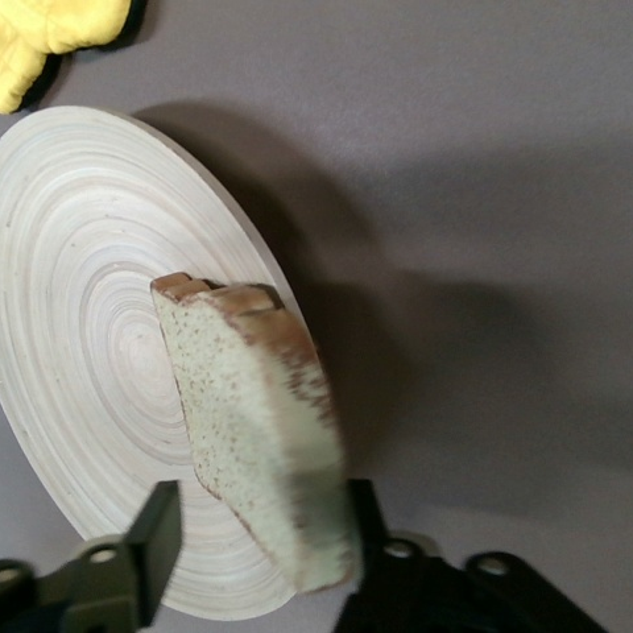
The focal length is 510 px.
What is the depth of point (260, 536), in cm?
19.2
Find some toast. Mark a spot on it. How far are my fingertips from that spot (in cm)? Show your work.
Where the fingertips would meet: pixel (262, 504), depth ≈ 16.4 cm
Toast: pixel (245, 410), depth ≈ 18.2 cm
Ahead = object depth - fingertip depth = 18.2 - 16.4 = 1.8 cm
Right of the fingertips ≈ -0.7 cm
Down from the fingertips ≈ -2.7 cm
Straight-line distance = √(ahead² + right² + down²) = √(1.8² + (-0.7)² + (-2.7)²) = 3.3 cm
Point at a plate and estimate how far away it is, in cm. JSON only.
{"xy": [70, 289], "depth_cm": 32.8}
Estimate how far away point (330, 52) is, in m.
0.206
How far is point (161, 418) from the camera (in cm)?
31.9
